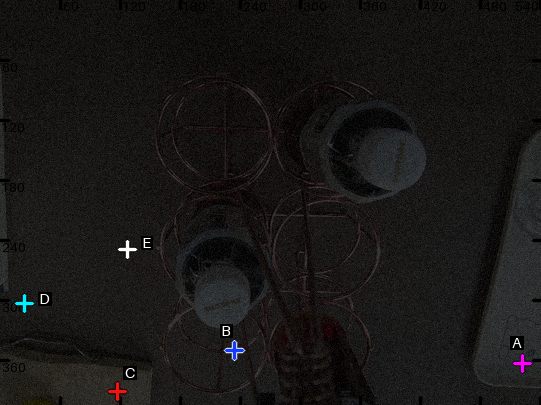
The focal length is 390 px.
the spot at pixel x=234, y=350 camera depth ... 451 mm.
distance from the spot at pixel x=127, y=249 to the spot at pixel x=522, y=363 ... 481 mm.
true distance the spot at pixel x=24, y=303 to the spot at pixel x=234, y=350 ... 244 mm.
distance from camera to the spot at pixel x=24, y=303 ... 445 mm.
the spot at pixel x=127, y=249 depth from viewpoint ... 429 mm.
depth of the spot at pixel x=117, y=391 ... 460 mm.
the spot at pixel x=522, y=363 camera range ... 468 mm.
